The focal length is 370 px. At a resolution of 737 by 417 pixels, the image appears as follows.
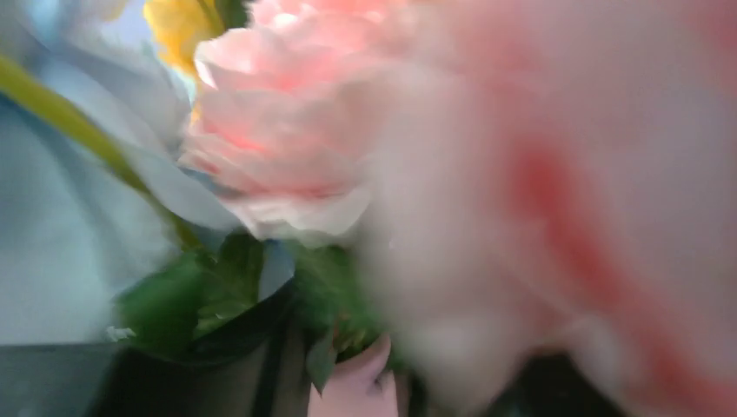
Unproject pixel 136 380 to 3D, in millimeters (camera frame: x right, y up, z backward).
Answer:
(-25, -18, -39)

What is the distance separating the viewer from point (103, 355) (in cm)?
3.5

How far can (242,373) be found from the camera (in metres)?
0.062

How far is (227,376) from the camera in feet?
0.184

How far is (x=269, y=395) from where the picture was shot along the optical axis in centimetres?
7.8

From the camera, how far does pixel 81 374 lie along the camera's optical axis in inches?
1.29

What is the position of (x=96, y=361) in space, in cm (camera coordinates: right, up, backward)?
(-2.6, -1.4, -3.4)

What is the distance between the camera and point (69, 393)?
0.032 metres

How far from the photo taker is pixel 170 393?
0.046 meters

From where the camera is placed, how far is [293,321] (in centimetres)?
9.8

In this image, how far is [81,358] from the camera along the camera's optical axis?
0.109ft
